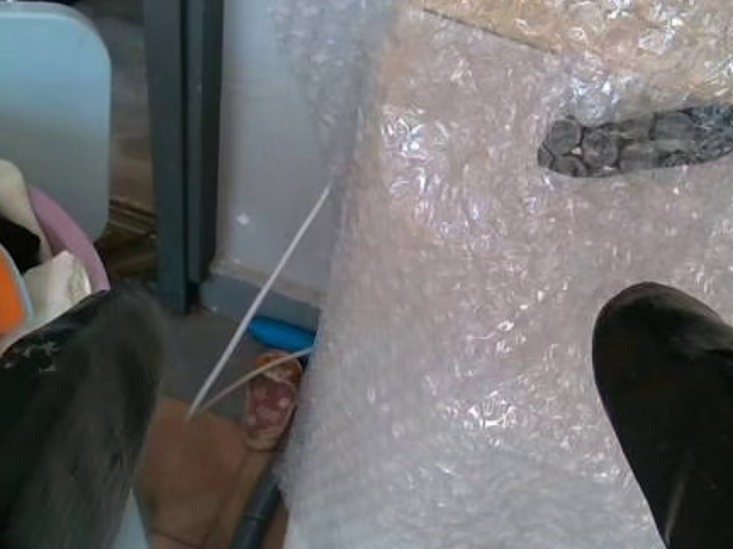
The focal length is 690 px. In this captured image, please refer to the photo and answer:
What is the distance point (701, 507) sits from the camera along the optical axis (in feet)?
0.248

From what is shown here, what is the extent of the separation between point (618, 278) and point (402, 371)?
0.304 feet

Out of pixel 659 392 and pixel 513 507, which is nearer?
pixel 659 392

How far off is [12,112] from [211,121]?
17.89 inches

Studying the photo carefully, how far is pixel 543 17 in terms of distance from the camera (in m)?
0.194

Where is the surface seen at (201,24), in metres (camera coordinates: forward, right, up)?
(0.814, -0.194, 0.294)

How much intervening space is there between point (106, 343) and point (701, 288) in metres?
0.183

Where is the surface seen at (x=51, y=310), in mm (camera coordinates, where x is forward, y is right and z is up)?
(321, -148, -18)

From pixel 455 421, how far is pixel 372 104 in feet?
0.405

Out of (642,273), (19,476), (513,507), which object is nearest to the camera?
(19,476)

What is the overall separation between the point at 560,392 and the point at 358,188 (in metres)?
0.104

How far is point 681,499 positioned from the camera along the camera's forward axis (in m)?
0.080

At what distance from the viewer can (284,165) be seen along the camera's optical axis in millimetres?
927

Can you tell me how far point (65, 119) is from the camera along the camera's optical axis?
476mm

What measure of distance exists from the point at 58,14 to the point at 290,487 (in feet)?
1.094

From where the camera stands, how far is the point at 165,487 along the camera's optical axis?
893mm

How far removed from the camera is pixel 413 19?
0.212m

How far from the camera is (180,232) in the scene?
984 mm

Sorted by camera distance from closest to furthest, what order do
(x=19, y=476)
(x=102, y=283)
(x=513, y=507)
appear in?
(x=19, y=476) → (x=513, y=507) → (x=102, y=283)

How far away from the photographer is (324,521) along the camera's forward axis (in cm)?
35.3

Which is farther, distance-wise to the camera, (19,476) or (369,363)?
(369,363)

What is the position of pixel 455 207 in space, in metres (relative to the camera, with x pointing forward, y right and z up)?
(0.231, 0.030, 0.022)

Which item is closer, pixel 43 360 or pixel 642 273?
pixel 43 360
